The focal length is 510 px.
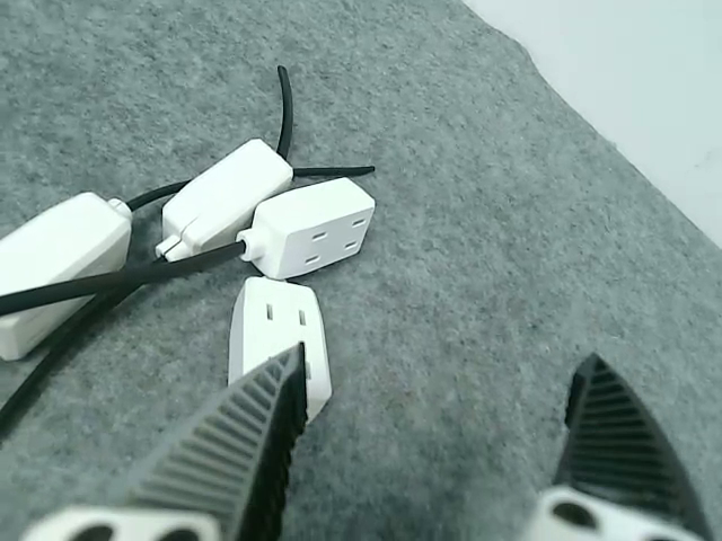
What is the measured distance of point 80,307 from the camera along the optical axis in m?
0.159

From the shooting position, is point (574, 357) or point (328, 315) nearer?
point (328, 315)

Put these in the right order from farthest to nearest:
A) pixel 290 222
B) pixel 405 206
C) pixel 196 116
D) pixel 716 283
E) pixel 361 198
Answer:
pixel 716 283 > pixel 405 206 > pixel 196 116 > pixel 361 198 > pixel 290 222

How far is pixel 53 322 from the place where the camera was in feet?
0.491

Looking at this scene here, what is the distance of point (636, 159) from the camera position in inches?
15.88

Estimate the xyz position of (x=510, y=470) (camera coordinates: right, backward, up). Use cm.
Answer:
(6.3, -21.2, -8.2)

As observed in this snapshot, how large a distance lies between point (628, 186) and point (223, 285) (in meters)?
0.323

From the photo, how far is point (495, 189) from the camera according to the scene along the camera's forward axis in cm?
30.0

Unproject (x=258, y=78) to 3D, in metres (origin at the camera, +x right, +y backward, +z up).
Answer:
(-0.050, -0.255, 0.097)

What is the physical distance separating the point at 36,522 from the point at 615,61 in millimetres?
425

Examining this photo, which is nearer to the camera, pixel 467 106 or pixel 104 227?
pixel 104 227

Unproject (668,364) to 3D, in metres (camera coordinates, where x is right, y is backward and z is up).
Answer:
(0.182, -0.300, -0.054)

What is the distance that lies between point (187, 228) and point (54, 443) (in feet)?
0.243

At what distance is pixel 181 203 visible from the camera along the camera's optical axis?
0.171 meters

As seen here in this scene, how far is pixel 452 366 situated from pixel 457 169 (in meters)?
0.123

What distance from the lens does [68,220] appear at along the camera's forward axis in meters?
0.149

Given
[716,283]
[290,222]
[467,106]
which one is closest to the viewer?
[290,222]

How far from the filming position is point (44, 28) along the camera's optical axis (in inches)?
8.26

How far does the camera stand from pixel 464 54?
35.6 cm

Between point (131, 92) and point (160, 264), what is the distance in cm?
9.8

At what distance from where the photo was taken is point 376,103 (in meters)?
0.287

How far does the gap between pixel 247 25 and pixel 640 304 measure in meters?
0.281
